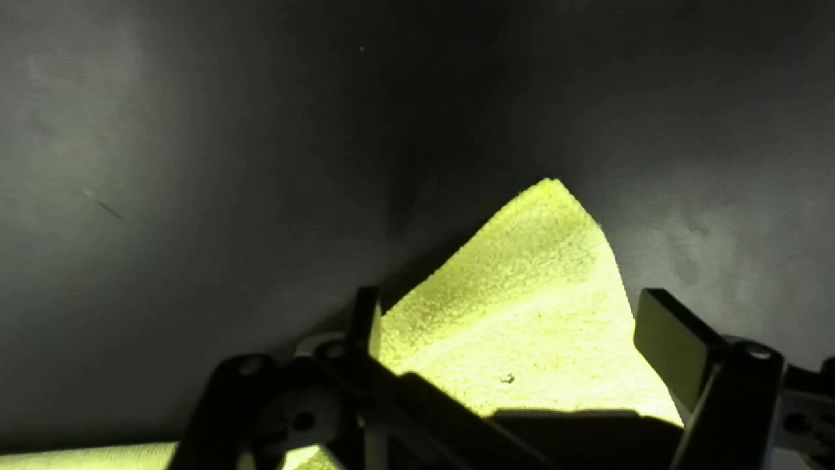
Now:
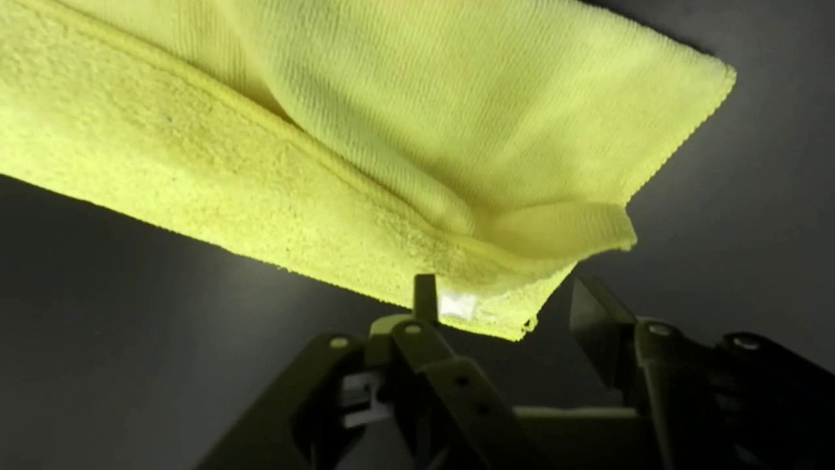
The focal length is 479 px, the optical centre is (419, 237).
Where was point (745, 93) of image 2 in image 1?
out of view
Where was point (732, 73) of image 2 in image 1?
out of view
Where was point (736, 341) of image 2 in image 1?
on the gripper
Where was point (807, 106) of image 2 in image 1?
out of view
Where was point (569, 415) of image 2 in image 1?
on the gripper
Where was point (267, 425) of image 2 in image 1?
on the gripper
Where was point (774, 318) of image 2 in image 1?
out of view
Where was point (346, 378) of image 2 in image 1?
on the gripper
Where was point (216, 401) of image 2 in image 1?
out of view
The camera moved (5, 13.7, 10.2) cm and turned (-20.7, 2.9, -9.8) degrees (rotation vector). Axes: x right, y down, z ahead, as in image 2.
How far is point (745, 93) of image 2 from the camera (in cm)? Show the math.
In image 1: out of view, so can't triangulate
Estimated depth ≈ 17.9 cm
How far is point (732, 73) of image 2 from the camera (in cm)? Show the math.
In image 1: out of view, so can't triangulate
Estimated depth ≈ 16.8 cm
